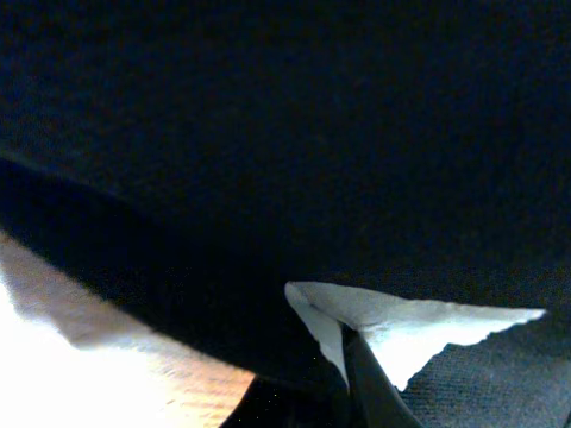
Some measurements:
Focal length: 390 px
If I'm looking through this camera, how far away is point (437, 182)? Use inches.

Close to 3.6 in.

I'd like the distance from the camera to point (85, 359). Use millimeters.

Close to 84 mm.

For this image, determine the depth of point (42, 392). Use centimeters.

Looks like 8.4 cm.

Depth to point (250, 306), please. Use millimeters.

Depth: 93 mm.

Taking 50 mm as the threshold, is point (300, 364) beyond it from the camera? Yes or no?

yes

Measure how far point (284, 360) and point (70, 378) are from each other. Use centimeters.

4.6 cm or so.

